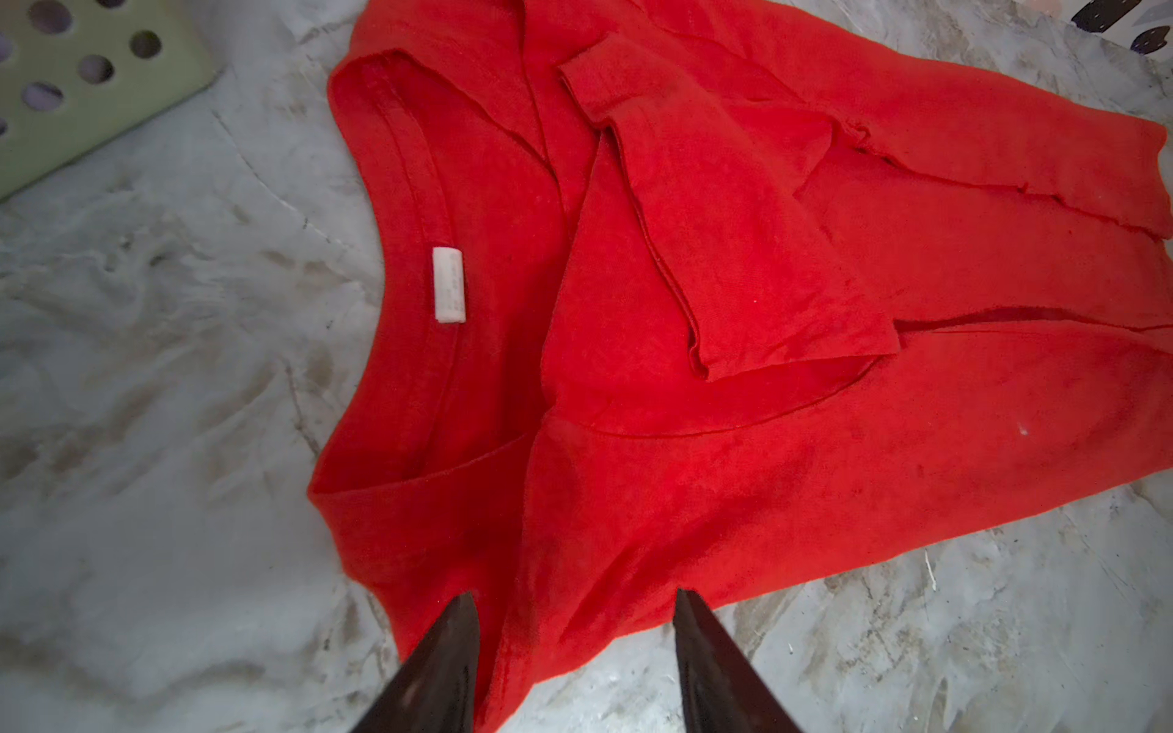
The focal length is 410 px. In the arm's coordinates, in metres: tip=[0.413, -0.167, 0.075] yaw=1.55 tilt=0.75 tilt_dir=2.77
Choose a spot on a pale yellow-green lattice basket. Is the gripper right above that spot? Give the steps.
Pale yellow-green lattice basket: pixel (99, 62)
Where the gripper would land: (541, 583)
Offset right in the picture ≈ -0.130 m
Offset up in the picture ≈ 0.136 m
Picture right, in the arm's axes = (cos(yaw), sin(yaw)) = (cos(1.55), sin(1.55)) = (0.021, 1.000)
Picture up, in the arm's axes = (-sin(yaw), cos(yaw)) = (-1.000, 0.021)
Move = offset right × picture right + offset up × picture up = -0.130 × (0.021, 1.000) + 0.136 × (-1.000, 0.021) = (-0.139, -0.127) m
Goal = tip + move = (0.413, -0.167) + (-0.139, -0.127) = (0.274, -0.294) m
Distance to move = √((-0.139)² + (-0.127)²) = 0.188 m
Lined up (within 0.02 m)? 0.188 ≥ 0.02, so no
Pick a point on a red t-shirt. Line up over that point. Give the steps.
Red t-shirt: pixel (812, 344)
Where the gripper would land: (541, 583)
Offset right in the picture ≈ 0.118 m
Offset up in the picture ≈ 0.082 m
Picture right, in the arm's axes = (cos(yaw), sin(yaw)) = (cos(1.55), sin(1.55)) = (0.021, 1.000)
Picture up, in the arm's axes = (-sin(yaw), cos(yaw)) = (-1.000, 0.021)
Move = offset right × picture right + offset up × picture up = 0.118 × (0.021, 1.000) + 0.082 × (-1.000, 0.021) = (-0.080, 0.120) m
Goal = tip + move = (0.413, -0.167) + (-0.080, 0.120) = (0.333, -0.047) m
Distance to move = √((-0.080)² + 0.120²) = 0.144 m
Lined up before moving (within 0.02 m)? 0.144 ≥ 0.02, so no
